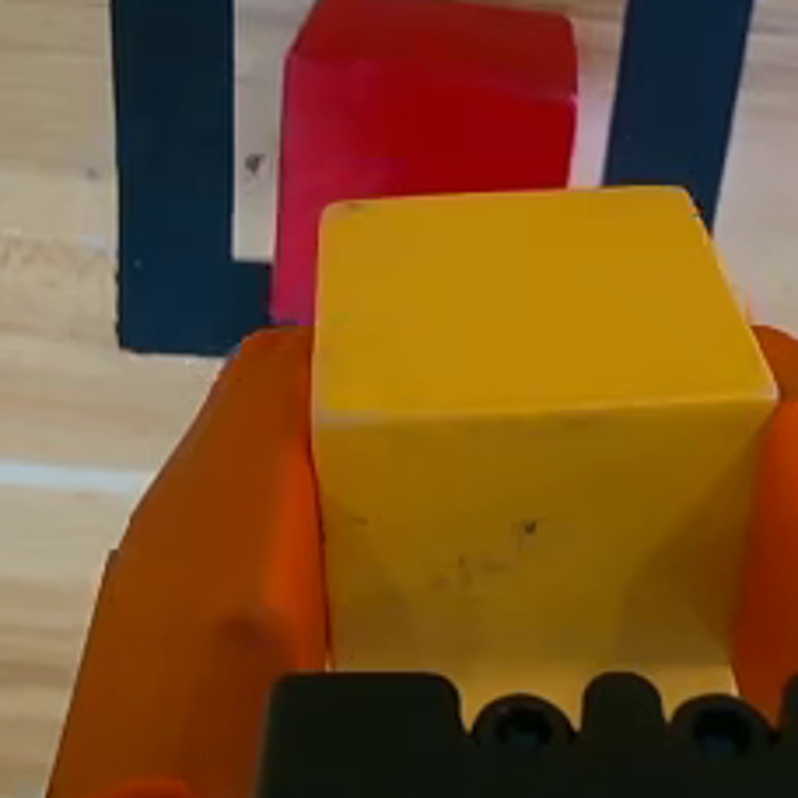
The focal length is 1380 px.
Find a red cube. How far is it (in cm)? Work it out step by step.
Position in the image: (414, 92)
Opposite edges: (280, 152), (570, 167)
Size in pixels = sqrt((570 - 280)^2 + (167 - 152)^2) = 290 px
True size: about 3.9 cm
Depth = focal length * true size / size in pixels = 1380 * 3.9 / 290 = 18.6 cm
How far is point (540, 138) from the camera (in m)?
0.182
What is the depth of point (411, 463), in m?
0.124
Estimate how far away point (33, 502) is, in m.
0.265
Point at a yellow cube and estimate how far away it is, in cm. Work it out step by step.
Position in the image: (540, 376)
Opposite edges: (316, 451), (754, 451)
Size in pixels = 754 - 316 = 438 px
True size: about 4.0 cm
Depth = focal length * true size / size in pixels = 1380 * 4.0 / 438 = 12.6 cm
